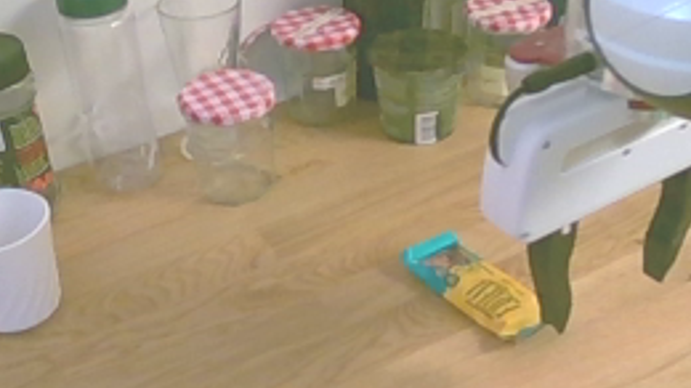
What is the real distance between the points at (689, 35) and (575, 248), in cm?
23.8
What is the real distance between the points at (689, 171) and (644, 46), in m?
0.253
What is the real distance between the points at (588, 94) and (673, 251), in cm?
16.9
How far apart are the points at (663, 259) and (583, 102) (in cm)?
18.0
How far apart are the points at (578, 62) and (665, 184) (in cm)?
14.7
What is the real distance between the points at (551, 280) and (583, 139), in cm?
11.1
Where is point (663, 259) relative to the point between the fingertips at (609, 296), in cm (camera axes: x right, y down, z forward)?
3.5, -2.4, 0.2
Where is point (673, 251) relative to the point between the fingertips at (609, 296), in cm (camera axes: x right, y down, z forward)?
3.9, -3.0, -0.7
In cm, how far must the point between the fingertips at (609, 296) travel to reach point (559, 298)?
6.1
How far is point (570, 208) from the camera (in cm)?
57.9
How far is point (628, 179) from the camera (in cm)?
59.4
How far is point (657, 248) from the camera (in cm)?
68.3
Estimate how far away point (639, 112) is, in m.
0.561
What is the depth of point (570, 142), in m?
0.550
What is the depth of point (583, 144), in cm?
56.1
